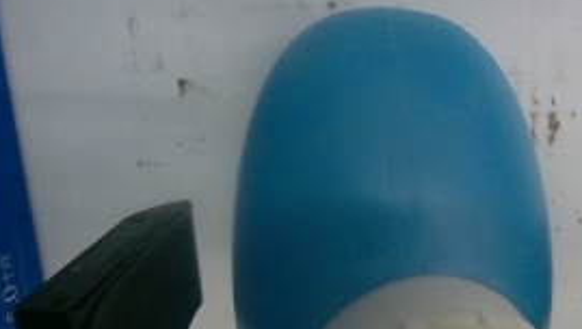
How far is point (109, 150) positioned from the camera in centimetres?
23.2

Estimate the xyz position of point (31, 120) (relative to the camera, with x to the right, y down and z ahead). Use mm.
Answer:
(-116, -19, 229)

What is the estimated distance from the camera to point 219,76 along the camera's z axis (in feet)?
0.730

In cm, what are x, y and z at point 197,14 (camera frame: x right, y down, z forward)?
(-4.0, -6.5, 21.6)

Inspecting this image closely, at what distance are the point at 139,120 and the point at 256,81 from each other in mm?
57

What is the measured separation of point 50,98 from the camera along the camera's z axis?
0.227m

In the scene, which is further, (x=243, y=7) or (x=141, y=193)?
(x=141, y=193)

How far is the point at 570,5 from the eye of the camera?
21.1 cm

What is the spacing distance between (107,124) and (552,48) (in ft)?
0.700

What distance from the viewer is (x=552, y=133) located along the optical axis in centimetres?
22.5

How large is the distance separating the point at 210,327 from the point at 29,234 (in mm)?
98

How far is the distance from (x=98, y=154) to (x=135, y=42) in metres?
0.055

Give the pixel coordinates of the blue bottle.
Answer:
(392,167)

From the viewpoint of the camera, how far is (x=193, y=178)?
23.4 cm

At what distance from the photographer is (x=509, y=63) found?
0.714 feet

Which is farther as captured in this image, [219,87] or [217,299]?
[217,299]

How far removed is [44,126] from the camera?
230mm
